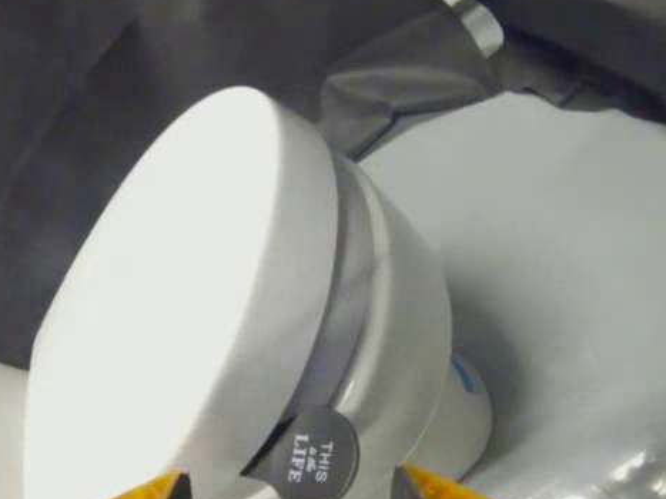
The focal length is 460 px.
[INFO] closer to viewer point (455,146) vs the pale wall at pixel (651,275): pale wall at pixel (651,275)
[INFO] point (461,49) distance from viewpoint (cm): 80
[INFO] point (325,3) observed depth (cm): 76
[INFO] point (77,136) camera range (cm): 81
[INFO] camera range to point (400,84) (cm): 87
